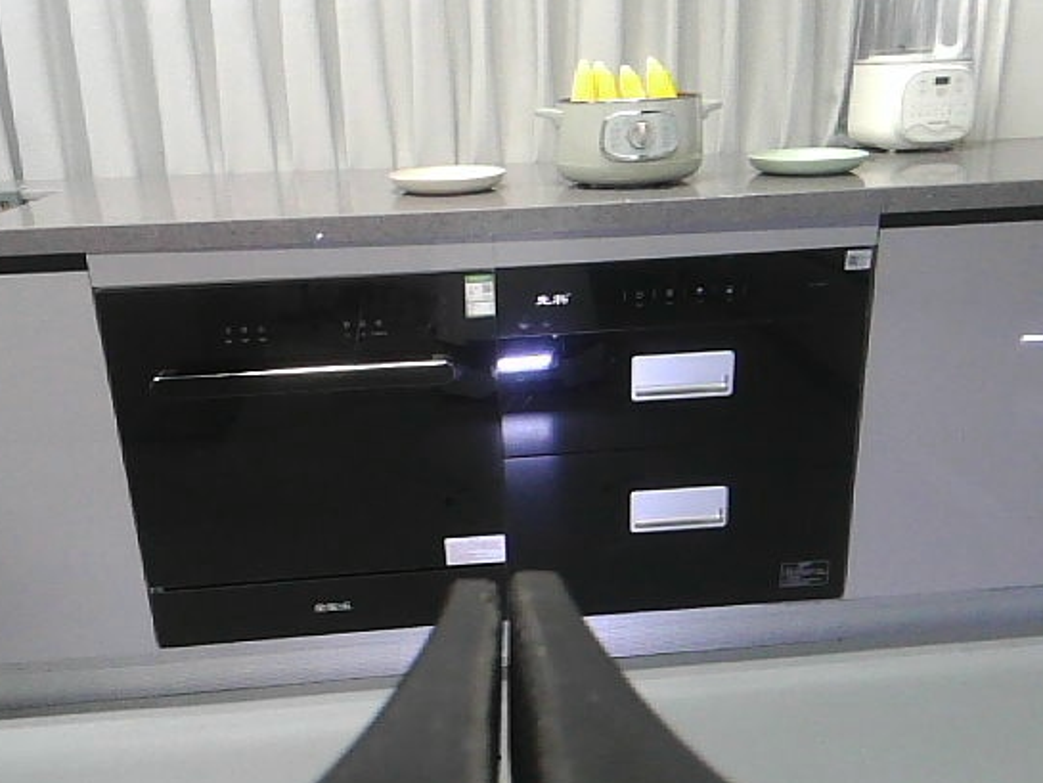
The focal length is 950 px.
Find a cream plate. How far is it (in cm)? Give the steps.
Position in the image: (448, 175)
Edges: (391, 180), (502, 180)
Size in the image = 502 - 391 = 111 px
Real size: about 18.2 cm
Distance = focal length * real size / size in the image = 950 * 18.2 / 111 = 155.8 cm
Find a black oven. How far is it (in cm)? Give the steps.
Position in the image: (295, 445)
Edges: (126, 462), (858, 408)
Size in the image = sqrt((858 - 126)^2 + (462 - 408)^2) = 734 px
Real size: about 117.6 cm
Distance = focal length * real size / size in the image = 950 * 117.6 / 734 = 152.2 cm
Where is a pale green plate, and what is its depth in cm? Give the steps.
Position in the image: (808, 159)
Edges: (751, 162), (862, 162)
Size in the image = 862 - 751 = 111 px
Real size: about 17.8 cm
Distance = focal length * real size / size in the image = 950 * 17.8 / 111 = 152.3 cm
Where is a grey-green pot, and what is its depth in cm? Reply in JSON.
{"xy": [628, 144], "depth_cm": 147.4}
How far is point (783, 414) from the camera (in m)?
1.56
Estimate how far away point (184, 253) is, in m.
1.39
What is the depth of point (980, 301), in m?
1.51
